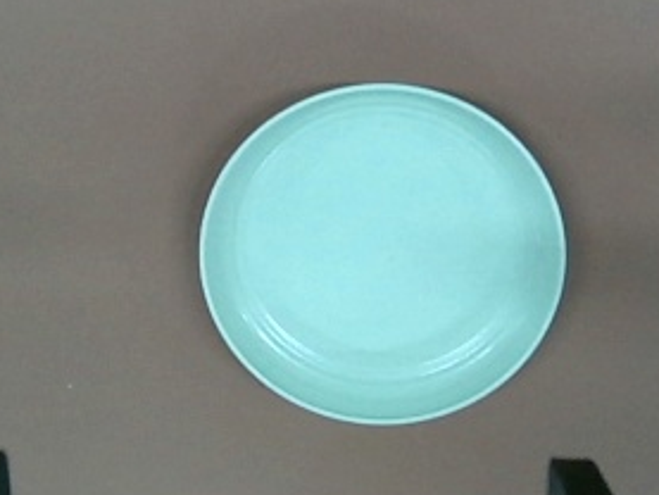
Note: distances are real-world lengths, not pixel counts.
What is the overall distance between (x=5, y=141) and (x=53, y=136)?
0.091 feet

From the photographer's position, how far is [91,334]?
55.6 cm

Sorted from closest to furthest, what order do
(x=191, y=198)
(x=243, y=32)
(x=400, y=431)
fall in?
(x=243, y=32)
(x=191, y=198)
(x=400, y=431)

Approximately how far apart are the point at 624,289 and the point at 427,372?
0.400 ft

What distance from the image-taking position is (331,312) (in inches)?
21.07

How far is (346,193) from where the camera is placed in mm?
509

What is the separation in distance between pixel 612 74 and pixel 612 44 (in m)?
0.017

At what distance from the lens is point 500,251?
1.684ft

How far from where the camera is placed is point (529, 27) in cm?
47.3

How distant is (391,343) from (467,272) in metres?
0.062

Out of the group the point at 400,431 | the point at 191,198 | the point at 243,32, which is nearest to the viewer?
the point at 243,32

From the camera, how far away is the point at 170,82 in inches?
19.54

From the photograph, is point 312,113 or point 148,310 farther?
point 148,310

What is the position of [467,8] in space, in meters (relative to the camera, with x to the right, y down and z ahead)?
(0.072, -0.125, 0.471)

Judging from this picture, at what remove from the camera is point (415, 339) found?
539 millimetres

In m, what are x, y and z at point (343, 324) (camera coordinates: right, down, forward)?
(0.008, 0.043, 0.538)

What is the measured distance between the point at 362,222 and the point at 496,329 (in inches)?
3.82

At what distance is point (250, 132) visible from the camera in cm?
50.4

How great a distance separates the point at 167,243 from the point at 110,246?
3.3 cm

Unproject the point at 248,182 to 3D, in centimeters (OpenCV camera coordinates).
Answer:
(-4.4, -3.6, 50.3)

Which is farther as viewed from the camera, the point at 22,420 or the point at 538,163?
the point at 22,420

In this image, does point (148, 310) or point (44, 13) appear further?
point (148, 310)

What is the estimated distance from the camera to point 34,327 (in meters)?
0.557
